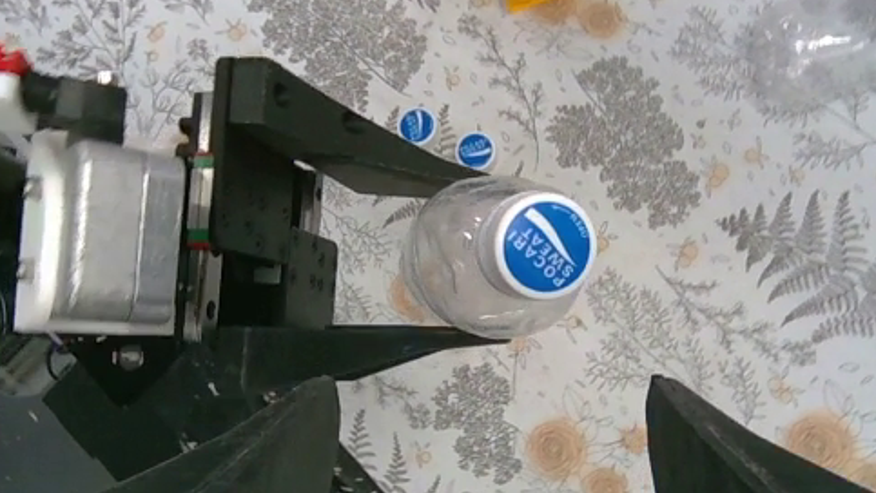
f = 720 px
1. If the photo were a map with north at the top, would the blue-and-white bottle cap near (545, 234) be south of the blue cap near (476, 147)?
yes
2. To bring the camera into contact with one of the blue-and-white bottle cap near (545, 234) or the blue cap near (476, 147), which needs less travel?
the blue-and-white bottle cap
